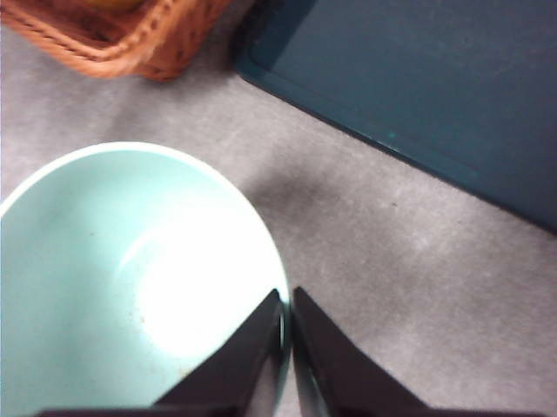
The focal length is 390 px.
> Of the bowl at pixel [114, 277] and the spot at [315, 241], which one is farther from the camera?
the spot at [315, 241]
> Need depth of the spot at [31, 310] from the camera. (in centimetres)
roughly 15.5 cm
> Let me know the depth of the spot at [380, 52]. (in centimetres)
roughly 24.2 cm
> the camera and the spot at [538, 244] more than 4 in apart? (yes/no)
yes
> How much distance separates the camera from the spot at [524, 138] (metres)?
roughly 0.210 m
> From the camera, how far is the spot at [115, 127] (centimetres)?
roughly 27.5 cm
